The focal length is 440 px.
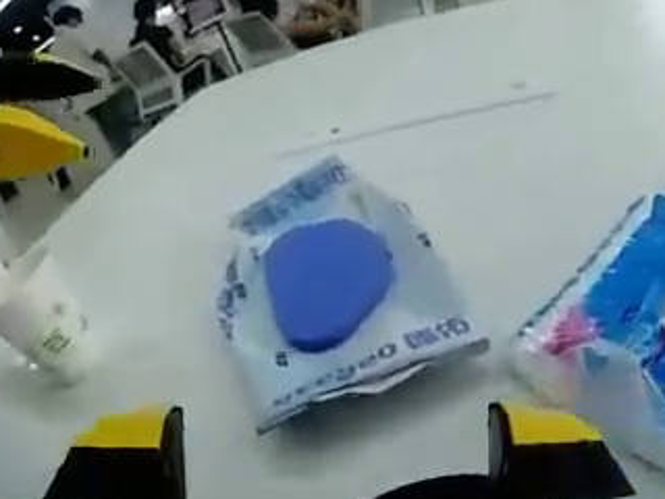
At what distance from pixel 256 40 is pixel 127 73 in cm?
110.8

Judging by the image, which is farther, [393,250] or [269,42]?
[269,42]

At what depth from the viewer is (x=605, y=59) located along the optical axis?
1.234ft

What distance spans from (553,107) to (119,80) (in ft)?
11.281

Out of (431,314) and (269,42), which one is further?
(269,42)

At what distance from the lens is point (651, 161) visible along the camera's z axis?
232 millimetres

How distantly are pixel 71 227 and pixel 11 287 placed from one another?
1.140ft

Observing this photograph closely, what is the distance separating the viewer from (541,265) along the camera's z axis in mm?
211

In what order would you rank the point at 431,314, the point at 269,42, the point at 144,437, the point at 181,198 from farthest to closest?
the point at 269,42, the point at 181,198, the point at 431,314, the point at 144,437

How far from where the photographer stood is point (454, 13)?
0.762 meters

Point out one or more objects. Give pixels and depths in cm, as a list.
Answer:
- table (535, 86): 37.8 cm
- blue disc (327, 283): 24.6 cm
- paper cup (42, 321): 24.4 cm

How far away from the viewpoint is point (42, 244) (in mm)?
567

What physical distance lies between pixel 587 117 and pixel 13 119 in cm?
37.9

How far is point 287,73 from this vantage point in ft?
2.617

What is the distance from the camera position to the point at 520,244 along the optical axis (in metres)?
0.229

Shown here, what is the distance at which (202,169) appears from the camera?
20.57 inches

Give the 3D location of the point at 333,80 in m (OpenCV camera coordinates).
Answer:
(0.001, -0.254, 0.626)

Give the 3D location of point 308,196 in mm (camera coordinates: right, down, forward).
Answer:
(-18, -40, 328)
